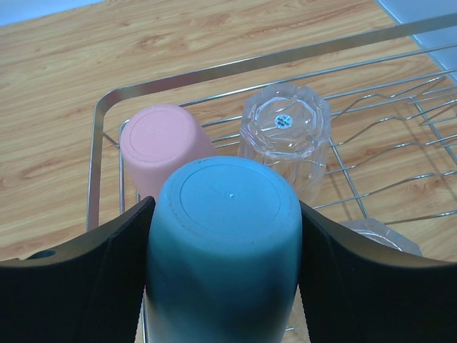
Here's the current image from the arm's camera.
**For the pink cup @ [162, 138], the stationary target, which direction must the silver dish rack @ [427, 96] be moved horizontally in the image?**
Left

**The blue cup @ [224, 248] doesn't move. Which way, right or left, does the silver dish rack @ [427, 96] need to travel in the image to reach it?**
Left

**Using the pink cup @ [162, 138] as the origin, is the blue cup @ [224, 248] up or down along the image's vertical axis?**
Down

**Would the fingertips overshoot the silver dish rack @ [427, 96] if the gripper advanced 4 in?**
No

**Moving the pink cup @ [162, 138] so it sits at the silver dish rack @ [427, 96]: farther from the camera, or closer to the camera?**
Farther

